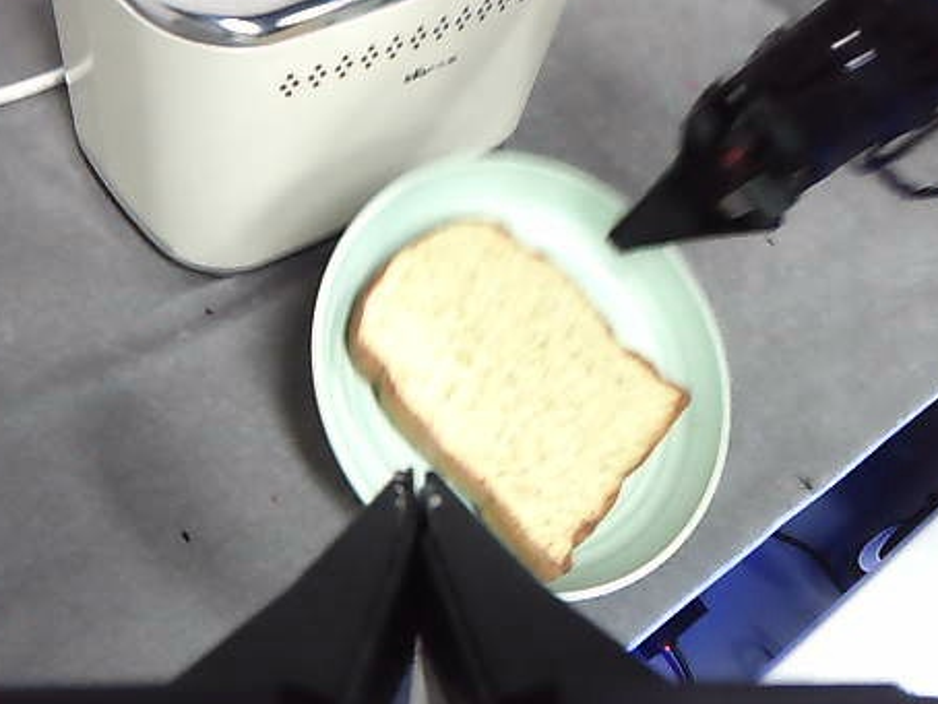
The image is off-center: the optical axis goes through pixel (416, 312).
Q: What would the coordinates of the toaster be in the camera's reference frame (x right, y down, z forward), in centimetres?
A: [-5.0, -10.5, 36.5]
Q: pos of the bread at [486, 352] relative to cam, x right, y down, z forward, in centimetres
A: [3.3, 1.9, 44.5]
